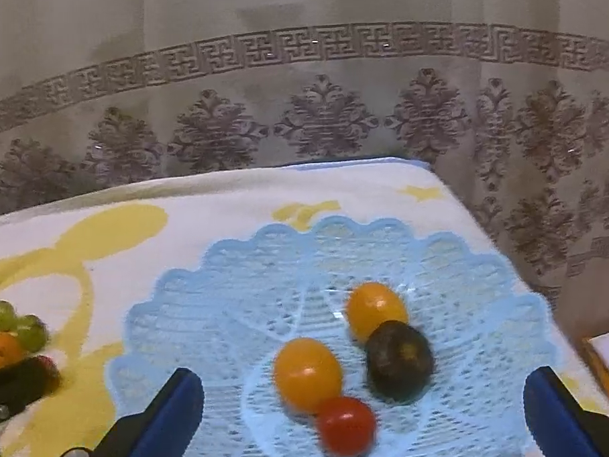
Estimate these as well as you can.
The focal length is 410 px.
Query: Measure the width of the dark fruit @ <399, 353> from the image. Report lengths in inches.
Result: 1.5 inches
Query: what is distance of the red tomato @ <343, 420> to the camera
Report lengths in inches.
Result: 6.9 inches
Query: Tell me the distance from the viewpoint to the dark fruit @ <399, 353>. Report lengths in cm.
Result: 20.9 centimetres
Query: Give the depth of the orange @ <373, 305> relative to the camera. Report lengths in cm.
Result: 23.6 centimetres
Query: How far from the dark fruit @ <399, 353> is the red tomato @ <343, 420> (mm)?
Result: 49 millimetres
